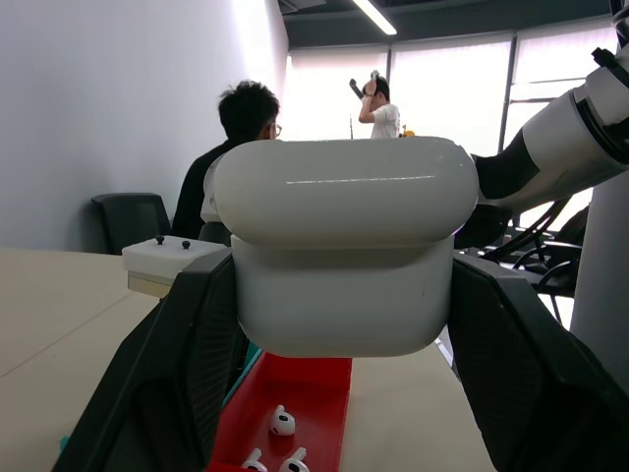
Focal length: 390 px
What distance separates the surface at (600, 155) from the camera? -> It's roughly 10.5 inches from the lens.
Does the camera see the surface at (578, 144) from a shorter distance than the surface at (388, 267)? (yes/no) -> No
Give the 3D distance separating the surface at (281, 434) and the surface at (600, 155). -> About 11.8 inches, straight-line.
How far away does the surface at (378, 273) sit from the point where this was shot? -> Maybe 3.3 inches.
